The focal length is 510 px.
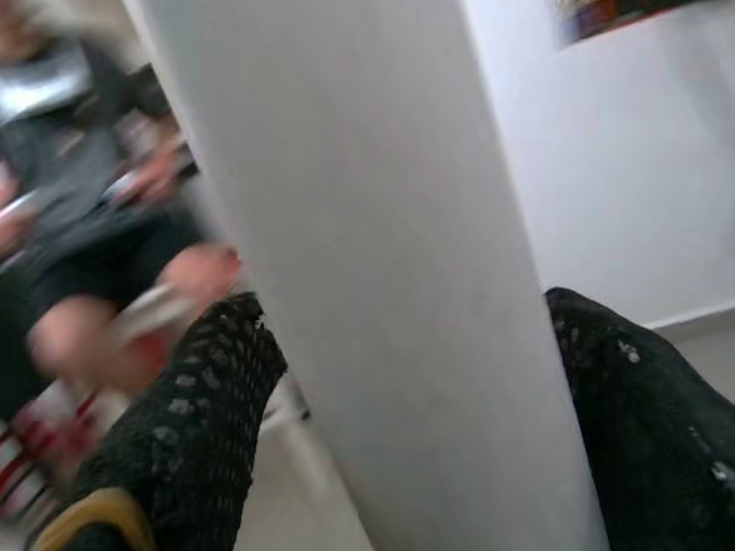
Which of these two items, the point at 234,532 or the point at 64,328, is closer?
the point at 234,532

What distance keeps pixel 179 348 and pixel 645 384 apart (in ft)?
0.216

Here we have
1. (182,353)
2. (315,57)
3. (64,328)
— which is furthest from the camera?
(64,328)

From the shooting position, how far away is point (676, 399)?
60mm

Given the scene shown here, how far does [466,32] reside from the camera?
0.054m

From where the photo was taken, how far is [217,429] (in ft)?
0.212

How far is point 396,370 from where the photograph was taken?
0.056 metres

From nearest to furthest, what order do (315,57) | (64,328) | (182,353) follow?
1. (315,57)
2. (182,353)
3. (64,328)

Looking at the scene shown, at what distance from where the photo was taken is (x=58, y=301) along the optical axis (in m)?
0.892

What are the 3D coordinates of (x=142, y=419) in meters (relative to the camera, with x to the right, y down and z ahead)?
(-0.027, 0.017, 0.060)

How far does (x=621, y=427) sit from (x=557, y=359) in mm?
12

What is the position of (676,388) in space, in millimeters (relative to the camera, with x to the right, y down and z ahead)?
(37, 14, 61)

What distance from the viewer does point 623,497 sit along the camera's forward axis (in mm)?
63

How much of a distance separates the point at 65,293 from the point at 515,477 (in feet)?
3.317

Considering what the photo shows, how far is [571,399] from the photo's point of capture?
0.217ft

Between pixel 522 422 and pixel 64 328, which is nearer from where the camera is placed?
pixel 522 422

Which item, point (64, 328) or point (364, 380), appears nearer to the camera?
point (364, 380)

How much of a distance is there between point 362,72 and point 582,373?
0.051 meters

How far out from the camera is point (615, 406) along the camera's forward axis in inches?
2.59

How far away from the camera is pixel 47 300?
89.6 cm

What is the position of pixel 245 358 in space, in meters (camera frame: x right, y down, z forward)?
(-0.018, 0.012, 0.075)
